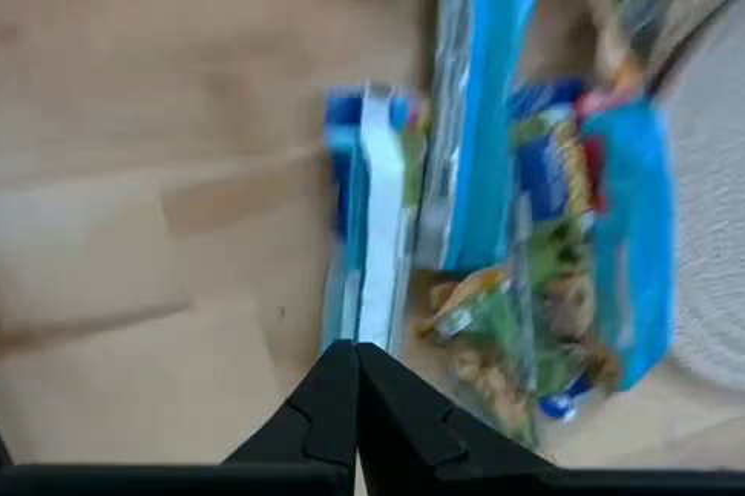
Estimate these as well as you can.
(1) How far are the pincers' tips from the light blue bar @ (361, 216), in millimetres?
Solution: about 70 mm
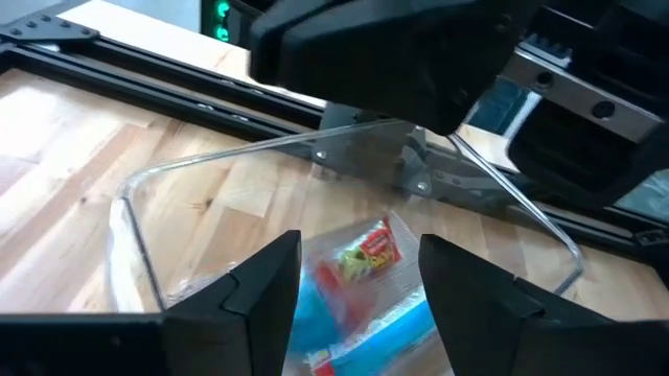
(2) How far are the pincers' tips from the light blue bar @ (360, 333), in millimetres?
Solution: about 138 mm
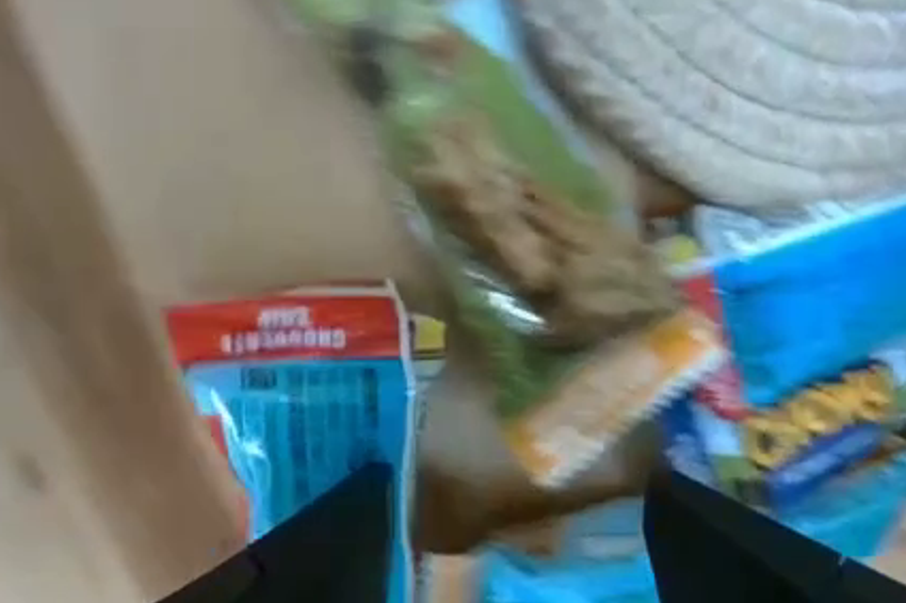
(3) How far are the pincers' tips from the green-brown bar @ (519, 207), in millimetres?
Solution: about 46 mm
